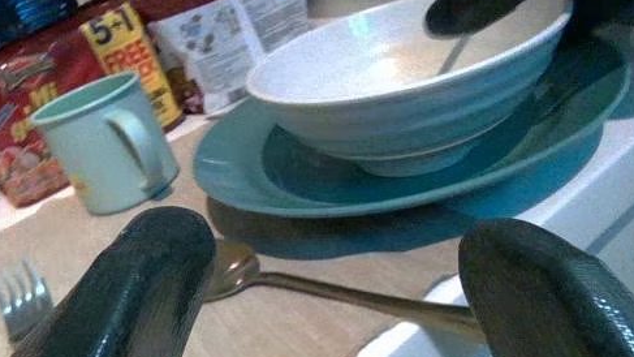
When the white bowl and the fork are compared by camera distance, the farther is the fork.
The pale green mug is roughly 7.0 cm across.
